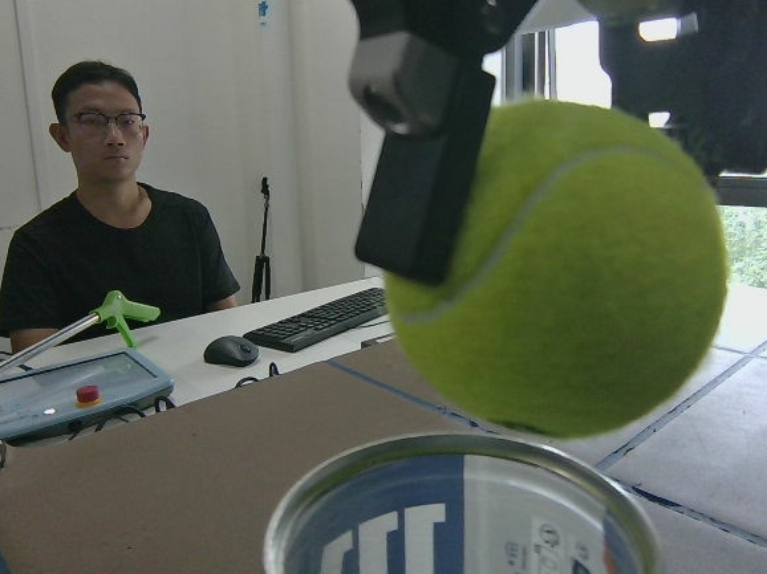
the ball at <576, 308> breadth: 7.5 cm
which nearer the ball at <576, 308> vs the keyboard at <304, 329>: the ball
